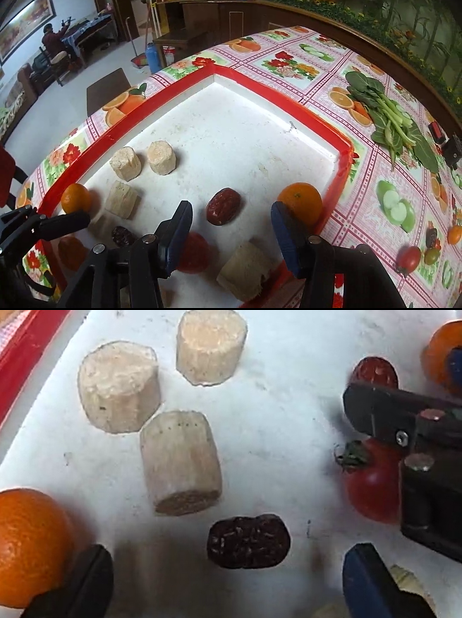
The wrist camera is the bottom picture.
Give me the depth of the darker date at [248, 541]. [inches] 5 in
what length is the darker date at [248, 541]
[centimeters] 3 cm
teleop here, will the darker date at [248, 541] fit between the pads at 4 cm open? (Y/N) Y
